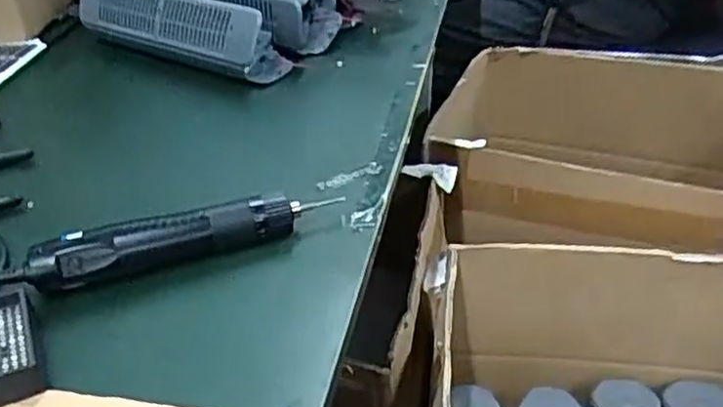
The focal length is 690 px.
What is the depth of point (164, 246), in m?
0.511
